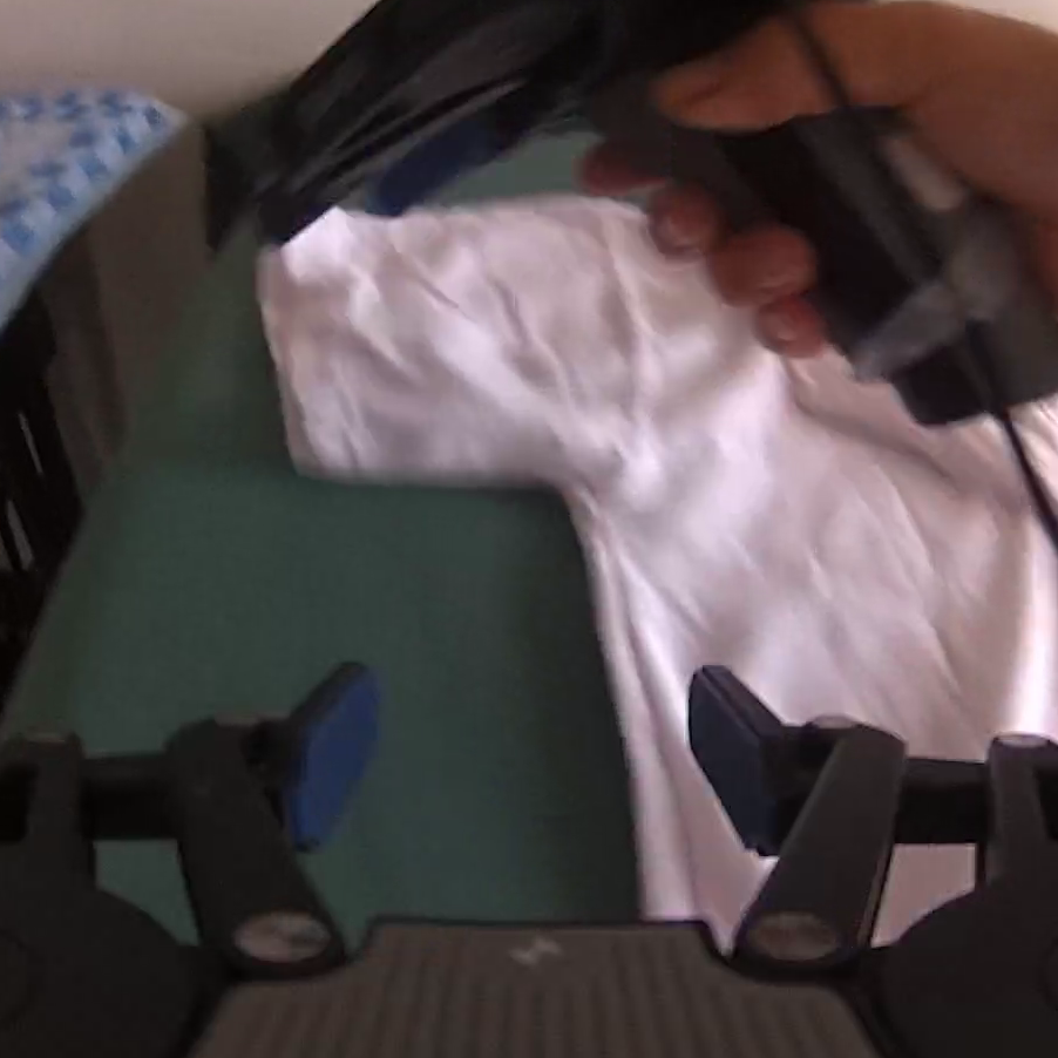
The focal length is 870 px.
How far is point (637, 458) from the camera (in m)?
0.321
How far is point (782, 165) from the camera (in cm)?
20.2
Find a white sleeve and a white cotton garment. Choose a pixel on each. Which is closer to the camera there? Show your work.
White sleeve: at (504, 353), depth ≈ 34.9 cm
White cotton garment: at (772, 522), depth ≈ 30.5 cm
Comparison: 30.5 < 34.9
Closer to the camera: white cotton garment
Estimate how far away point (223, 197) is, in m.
0.692
